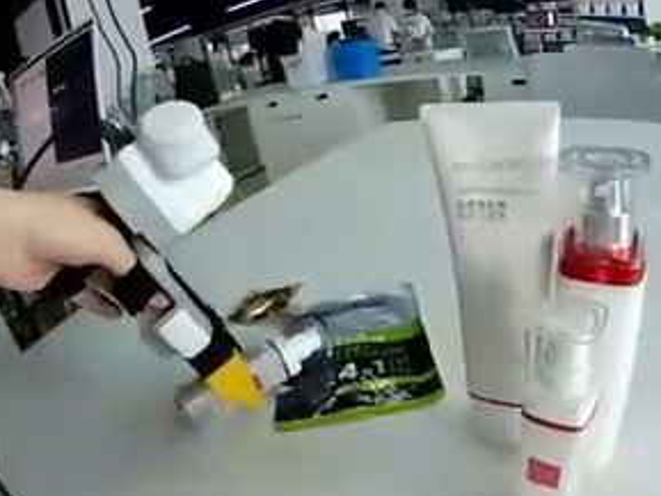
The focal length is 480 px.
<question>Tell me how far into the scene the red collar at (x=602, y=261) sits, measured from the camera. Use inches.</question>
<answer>~6.7in</answer>
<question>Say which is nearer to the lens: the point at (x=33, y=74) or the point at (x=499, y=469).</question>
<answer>The point at (x=499, y=469)</answer>
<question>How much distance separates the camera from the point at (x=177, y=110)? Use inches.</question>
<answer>~10.1in</answer>
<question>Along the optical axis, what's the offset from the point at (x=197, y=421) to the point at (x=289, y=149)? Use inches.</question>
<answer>~108.1in</answer>
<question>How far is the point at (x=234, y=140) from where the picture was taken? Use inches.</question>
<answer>~148.3in</answer>
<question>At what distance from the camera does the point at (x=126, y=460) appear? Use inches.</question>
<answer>~11.8in</answer>
